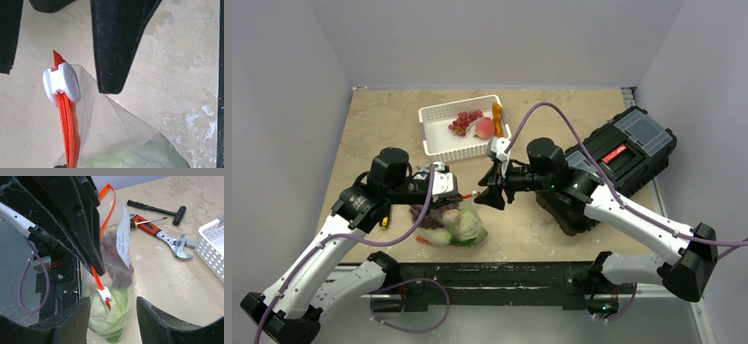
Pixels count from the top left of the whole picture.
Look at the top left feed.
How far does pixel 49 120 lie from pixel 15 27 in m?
0.263

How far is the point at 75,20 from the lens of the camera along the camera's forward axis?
0.453 m

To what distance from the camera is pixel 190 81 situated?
1.357ft

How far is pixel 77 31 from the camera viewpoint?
44.7cm

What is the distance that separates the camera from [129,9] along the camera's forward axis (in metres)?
0.119

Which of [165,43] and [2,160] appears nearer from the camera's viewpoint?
[2,160]

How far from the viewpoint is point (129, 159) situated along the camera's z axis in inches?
9.75

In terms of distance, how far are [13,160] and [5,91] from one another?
0.083 m

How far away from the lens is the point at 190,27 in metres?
0.439

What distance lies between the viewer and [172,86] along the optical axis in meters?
0.413

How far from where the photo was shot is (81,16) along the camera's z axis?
0.454m

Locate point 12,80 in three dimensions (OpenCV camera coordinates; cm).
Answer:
(-11.7, -0.4, 42.9)

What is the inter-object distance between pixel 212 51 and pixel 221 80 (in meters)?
0.036

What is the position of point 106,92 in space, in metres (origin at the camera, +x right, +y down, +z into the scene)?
(-0.002, 0.003, 0.134)

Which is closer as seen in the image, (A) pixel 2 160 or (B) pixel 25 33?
(A) pixel 2 160

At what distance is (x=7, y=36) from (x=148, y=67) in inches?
11.27

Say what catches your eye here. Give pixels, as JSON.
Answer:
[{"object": "zipper", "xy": [67, 132]}]
